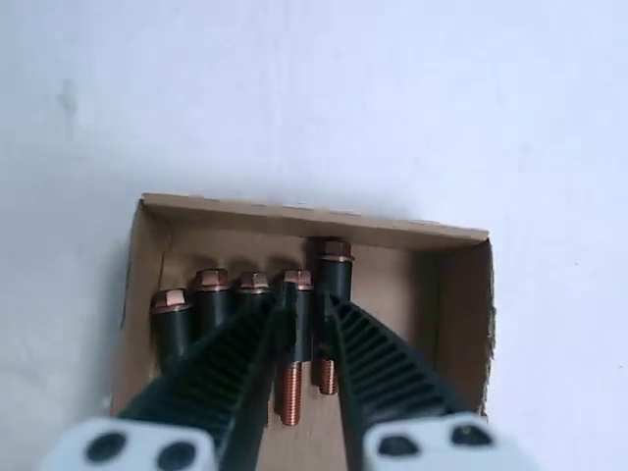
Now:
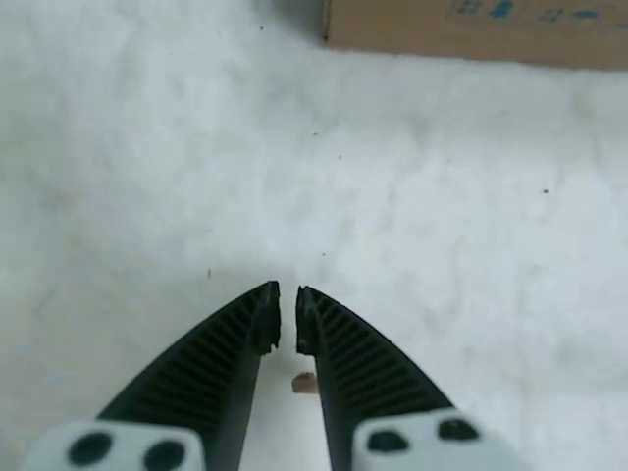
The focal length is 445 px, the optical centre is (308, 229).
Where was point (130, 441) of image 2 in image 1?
on the gripper
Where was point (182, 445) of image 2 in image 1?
on the gripper
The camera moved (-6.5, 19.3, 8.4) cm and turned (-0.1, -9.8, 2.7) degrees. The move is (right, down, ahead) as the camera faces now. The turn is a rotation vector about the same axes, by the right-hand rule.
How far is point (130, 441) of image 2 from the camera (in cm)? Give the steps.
Match in image 1: it moves with the camera, so can't triangulate
Depth ~ 7.2 cm
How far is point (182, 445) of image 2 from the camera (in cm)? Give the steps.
Match in image 1: it moves with the camera, so can't triangulate
Depth ~ 7.2 cm
